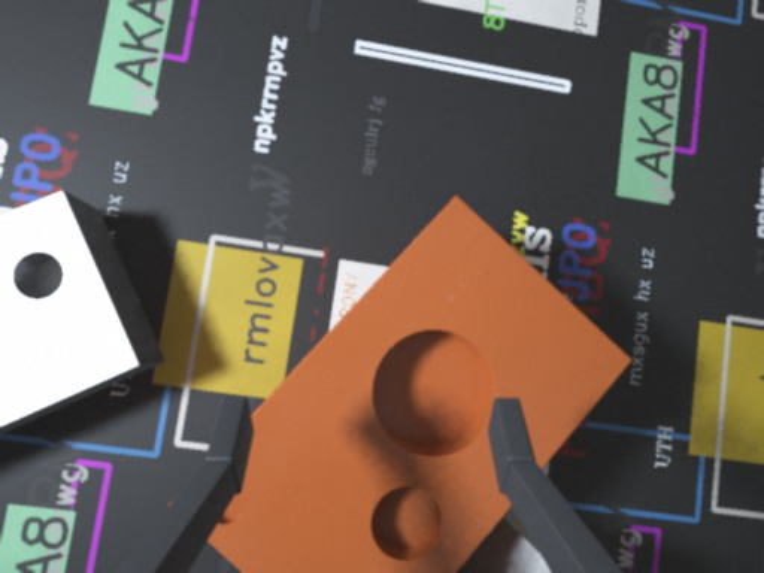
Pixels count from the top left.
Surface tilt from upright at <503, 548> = 0 degrees
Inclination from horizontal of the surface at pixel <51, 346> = 0 degrees
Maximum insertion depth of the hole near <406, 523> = 1 cm
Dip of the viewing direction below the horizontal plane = 82 degrees
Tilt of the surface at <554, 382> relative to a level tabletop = 0 degrees
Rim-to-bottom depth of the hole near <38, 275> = 2 cm
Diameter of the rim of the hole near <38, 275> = 2 cm
